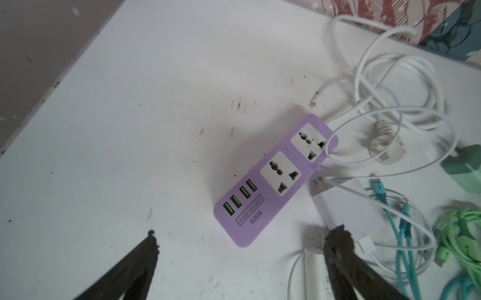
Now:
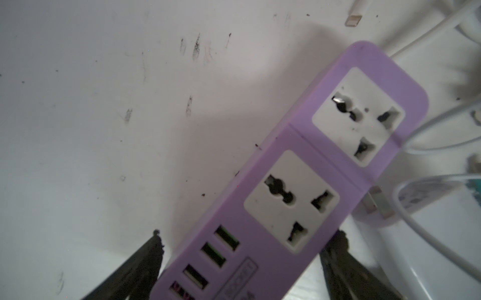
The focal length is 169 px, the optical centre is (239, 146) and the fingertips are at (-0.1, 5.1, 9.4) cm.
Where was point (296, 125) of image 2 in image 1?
[283, 141]
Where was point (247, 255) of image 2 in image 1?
[259, 194]
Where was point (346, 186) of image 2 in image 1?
[304, 170]
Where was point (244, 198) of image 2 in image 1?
[260, 168]
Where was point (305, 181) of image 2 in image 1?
[286, 165]
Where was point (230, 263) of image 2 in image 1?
[252, 197]
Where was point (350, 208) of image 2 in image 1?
[305, 180]
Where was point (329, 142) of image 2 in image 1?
[297, 150]
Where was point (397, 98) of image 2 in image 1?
[325, 137]
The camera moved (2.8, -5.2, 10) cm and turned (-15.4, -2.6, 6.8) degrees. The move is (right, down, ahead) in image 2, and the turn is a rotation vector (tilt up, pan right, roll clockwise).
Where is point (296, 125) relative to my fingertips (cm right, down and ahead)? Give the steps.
Same point in image 1: (283, 141)
Lens distortion: small
With the camera's turn undone = (283, 141) rotated by (15.4, 2.6, -6.8) degrees = (290, 88)
Parallax in y = 88 - 125 = -37 px
Pixels from centre = 88 - 146 = -58 px
Depth = (focal length × move down - pixels from centre × move ahead) / parallax = (169 × (-5.2) - (-58) × 10) / (-37) = (-878.8 - (-580)) / (-37) = -298.8 / (-37) = 8.1 cm
Right of the camera = (x - centre x) × depth / focal length = (296 - 239) × 8.1 / 169 = 2.7 cm
Down from the camera = (y - centre y) × depth / focal length = (125 - 146) × 8.1 / 169 = -1.0 cm
From the fingertips = (right, down, depth) - fingertips = (2.7, -1.0, 8.1) - (-0.1, 5.1, 9.4) = (2.8, -6.1, -1.3) cm
Is that point where the fingertips would close? no
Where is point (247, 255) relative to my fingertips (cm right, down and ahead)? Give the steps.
Same point in image 1: (259, 194)
Lens distortion: small
With the camera's turn undone = (259, 194) rotated by (15.4, 2.6, -6.8) degrees = (269, 145)
Parallax in y = 145 - 255 = -110 px
Pixels from centre = 145 - 146 = -1 px
Depth = (focal length × move down - pixels from centre × move ahead) / parallax = (169 × (-5.2) - (-1) × 10) / (-110) = (-878.8 - (-10)) / (-110) = -868.8 / (-110) = 7.9 cm
Right of the camera ≈ 0.4 cm
Down from the camera ≈ 4.8 cm
From the fingertips = (right, down, depth) - fingertips = (0.4, 4.8, 7.9) - (-0.1, 5.1, 9.4) = (0.5, -0.3, -1.5) cm
Is that point where the fingertips would close? yes
